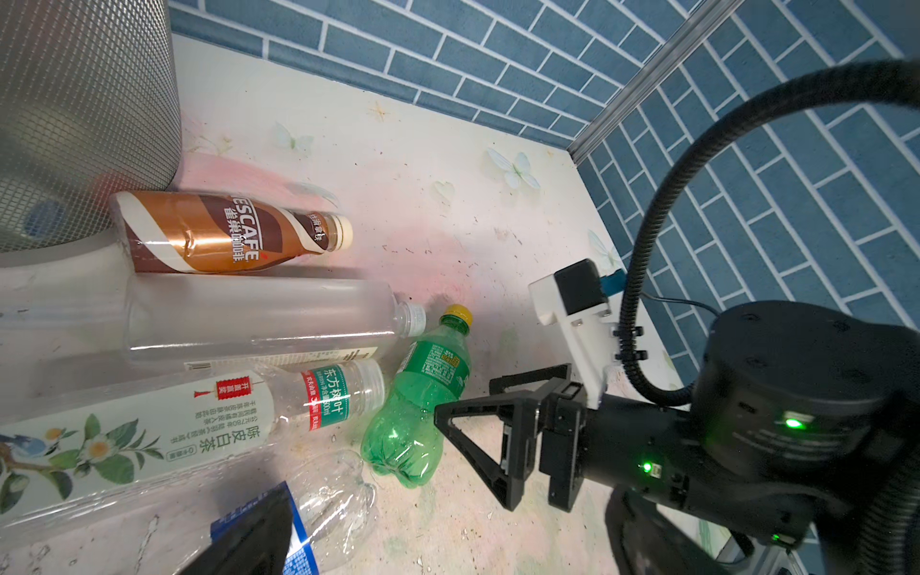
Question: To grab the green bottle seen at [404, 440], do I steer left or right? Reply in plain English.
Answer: The green bottle seen at [404, 440] lies to the gripper's left.

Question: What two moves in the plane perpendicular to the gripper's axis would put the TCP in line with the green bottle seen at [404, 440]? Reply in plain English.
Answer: In the gripper's own frame, pointing the fingers straight at the green bottle seen at [404, 440] calls for a shift of 0.031 m left and 0.101 m down.

